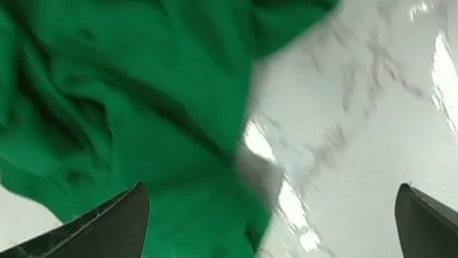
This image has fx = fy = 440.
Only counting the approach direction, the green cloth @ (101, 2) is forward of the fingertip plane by 12 cm.
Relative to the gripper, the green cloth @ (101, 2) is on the left.
